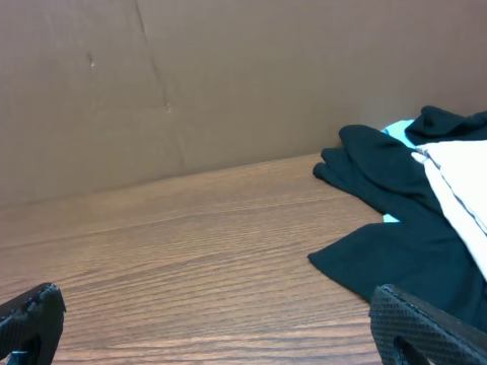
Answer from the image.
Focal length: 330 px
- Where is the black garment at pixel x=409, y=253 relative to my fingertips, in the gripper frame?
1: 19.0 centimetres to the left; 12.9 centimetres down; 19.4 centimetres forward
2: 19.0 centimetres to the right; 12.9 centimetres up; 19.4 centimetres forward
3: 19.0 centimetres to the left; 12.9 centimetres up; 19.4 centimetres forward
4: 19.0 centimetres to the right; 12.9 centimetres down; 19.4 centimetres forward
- 4: 19.0 centimetres to the right; 12.9 centimetres down; 19.4 centimetres forward
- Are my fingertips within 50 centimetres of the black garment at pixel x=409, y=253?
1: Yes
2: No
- 1: Yes
